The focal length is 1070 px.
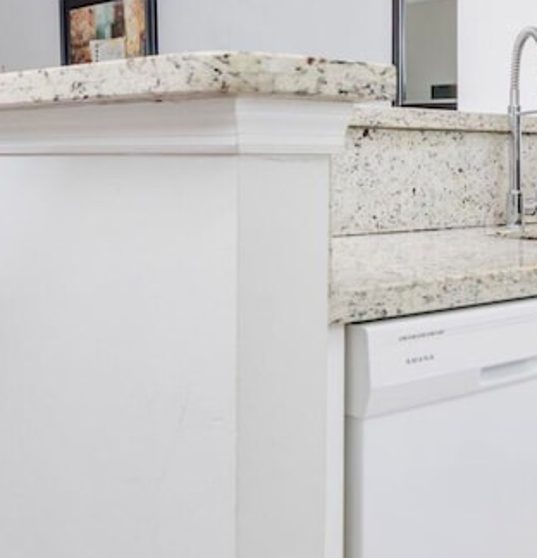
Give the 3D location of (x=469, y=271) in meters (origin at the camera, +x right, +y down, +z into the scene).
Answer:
(0.25, -0.01, 1.31)

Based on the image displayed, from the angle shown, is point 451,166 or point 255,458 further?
point 451,166

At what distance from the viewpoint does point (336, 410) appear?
44.0 inches

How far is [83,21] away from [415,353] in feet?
20.1

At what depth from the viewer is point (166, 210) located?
42.0 inches

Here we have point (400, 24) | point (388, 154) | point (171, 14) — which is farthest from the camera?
point (171, 14)

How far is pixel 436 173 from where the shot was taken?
2.21 metres

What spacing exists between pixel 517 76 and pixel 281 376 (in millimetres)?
1423

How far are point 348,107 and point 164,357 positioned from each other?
307 millimetres

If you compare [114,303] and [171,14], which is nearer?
[114,303]

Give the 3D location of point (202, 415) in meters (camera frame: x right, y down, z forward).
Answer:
(-0.06, 0.13, 1.03)

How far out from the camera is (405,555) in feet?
3.84

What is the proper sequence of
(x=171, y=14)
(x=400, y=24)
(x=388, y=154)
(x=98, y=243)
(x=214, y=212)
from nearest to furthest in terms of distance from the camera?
(x=214, y=212), (x=98, y=243), (x=388, y=154), (x=400, y=24), (x=171, y=14)

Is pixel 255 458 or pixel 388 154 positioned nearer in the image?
pixel 255 458

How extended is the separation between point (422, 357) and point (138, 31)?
222 inches

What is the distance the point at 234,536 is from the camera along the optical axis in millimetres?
998

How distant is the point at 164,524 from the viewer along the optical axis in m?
1.09

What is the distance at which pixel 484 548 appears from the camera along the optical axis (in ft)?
4.16

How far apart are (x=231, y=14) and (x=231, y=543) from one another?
17.0 feet

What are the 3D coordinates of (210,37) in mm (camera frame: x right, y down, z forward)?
(-311, -1316, 6006)

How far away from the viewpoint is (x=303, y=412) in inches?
41.2

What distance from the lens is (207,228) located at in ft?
3.32

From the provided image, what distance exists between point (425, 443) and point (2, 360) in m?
0.56
